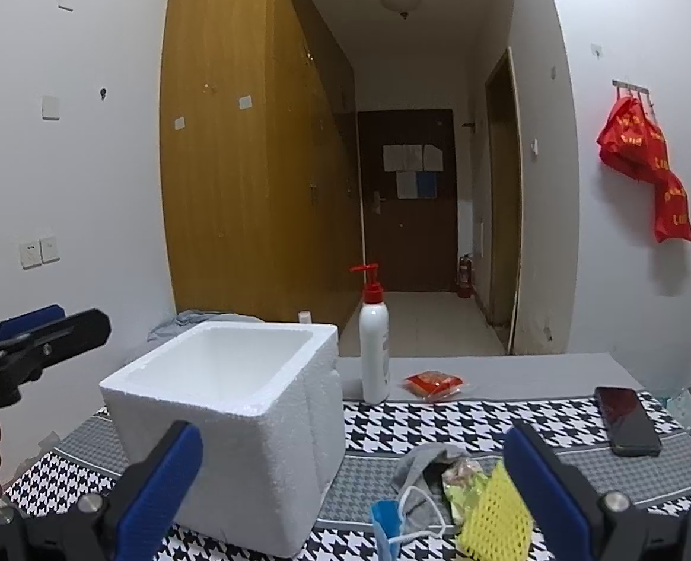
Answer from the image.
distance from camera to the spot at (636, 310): 1.2 m.
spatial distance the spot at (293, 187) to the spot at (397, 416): 1.6 m.
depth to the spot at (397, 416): 0.5 m.
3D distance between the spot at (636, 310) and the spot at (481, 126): 2.3 m.
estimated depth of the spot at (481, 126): 2.9 m.
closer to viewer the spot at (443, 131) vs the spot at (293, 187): The spot at (293, 187).
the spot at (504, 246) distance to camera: 2.7 m.
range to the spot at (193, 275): 1.7 m.
